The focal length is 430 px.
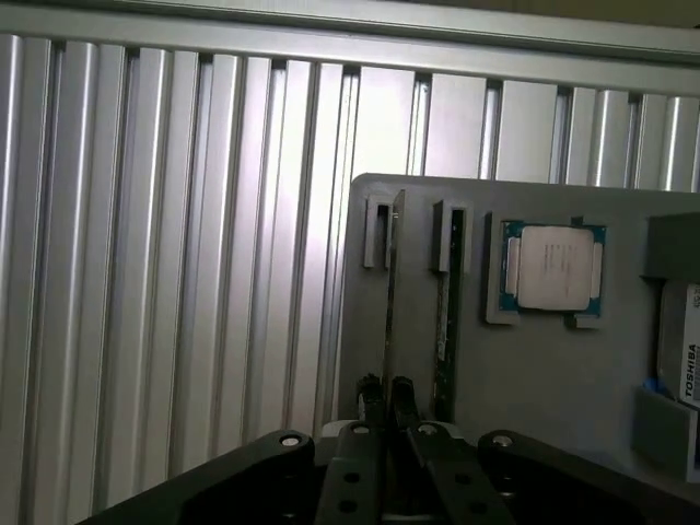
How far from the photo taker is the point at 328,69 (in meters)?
0.235

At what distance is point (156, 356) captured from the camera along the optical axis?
0.766ft

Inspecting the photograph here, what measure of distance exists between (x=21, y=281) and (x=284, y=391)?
0.512 ft

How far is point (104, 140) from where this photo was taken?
233 millimetres

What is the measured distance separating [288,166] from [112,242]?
105 millimetres

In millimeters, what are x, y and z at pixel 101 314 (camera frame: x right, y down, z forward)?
(-135, 26, 233)

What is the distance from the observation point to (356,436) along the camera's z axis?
0.106 metres

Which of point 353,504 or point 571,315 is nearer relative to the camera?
point 353,504

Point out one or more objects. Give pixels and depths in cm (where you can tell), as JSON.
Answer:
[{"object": "square silver processor", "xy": [551, 268], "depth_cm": 21.6}, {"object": "hard drive", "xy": [687, 349], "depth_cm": 20.4}, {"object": "grey holder", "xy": [524, 372], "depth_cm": 23.0}, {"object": "ram", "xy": [392, 284]}]

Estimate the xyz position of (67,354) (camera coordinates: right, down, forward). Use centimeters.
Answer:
(-15.4, 4.8, 23.3)

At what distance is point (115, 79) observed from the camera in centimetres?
23.3

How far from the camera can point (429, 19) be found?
0.767 feet

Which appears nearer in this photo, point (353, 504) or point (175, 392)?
point (353, 504)

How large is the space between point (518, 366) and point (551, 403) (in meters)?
0.027

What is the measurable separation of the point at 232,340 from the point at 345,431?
0.461 ft

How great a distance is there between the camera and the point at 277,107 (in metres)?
0.237

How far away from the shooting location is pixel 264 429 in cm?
23.6
